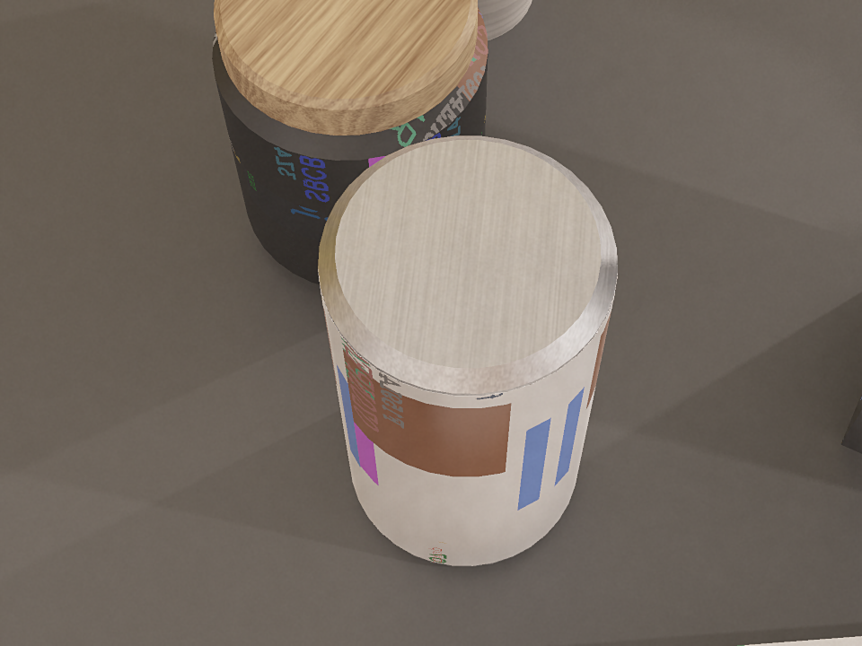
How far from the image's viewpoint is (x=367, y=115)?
0.365 m

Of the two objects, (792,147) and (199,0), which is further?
(199,0)

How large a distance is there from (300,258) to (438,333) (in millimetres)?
138

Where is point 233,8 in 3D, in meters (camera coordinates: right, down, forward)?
(-0.052, -0.083, 0.375)

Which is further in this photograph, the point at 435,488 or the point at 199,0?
the point at 199,0

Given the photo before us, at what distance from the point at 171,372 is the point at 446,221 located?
5.90 inches

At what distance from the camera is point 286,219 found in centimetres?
41.3

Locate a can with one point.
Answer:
[466, 341]

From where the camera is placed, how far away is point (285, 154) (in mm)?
381

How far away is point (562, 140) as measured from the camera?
471 millimetres

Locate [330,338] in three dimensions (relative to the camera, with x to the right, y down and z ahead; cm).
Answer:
(-2.3, 0.4, 32.3)

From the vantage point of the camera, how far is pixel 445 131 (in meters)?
0.383

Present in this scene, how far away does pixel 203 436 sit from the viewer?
42.3 centimetres

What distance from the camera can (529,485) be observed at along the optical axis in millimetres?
355

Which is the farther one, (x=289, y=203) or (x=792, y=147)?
(x=792, y=147)

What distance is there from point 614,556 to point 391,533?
0.064 metres

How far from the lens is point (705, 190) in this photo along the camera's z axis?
0.461m

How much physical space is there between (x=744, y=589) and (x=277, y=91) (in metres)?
0.188
